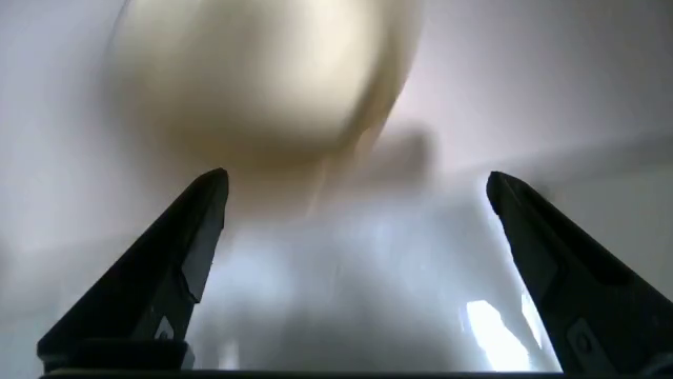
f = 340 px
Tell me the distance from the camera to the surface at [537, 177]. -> About 18.2 cm
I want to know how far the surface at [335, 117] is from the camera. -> About 20.5 cm
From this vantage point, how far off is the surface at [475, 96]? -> About 19.5 cm
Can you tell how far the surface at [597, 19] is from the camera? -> About 18.8 cm
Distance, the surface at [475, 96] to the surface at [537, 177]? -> About 5.6 cm
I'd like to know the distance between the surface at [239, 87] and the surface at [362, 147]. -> About 8.6 cm
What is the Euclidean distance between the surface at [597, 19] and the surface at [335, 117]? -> About 15.5 cm
